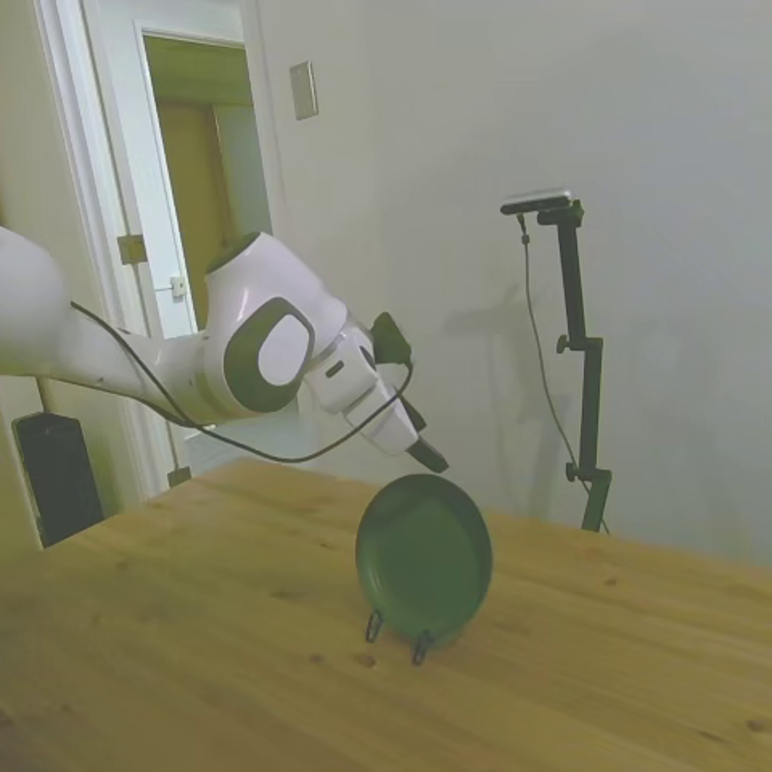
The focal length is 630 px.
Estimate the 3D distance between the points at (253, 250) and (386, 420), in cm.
21.1
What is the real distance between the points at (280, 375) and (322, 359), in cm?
8.2
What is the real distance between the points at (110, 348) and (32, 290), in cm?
15.8
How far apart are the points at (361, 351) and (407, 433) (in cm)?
9.6
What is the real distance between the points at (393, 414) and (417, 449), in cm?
9.7
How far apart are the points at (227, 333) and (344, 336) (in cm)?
13.3
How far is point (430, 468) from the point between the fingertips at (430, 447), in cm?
5.2
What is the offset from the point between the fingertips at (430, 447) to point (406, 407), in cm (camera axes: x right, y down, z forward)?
-2.9, -5.0, 1.3
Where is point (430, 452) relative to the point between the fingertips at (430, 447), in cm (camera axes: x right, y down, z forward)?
-1.0, -0.1, -6.5
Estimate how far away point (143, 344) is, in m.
0.625
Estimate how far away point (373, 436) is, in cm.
63.7
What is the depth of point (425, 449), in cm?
71.2
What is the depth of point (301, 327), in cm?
59.5
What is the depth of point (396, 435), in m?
0.639
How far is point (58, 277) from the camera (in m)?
0.468
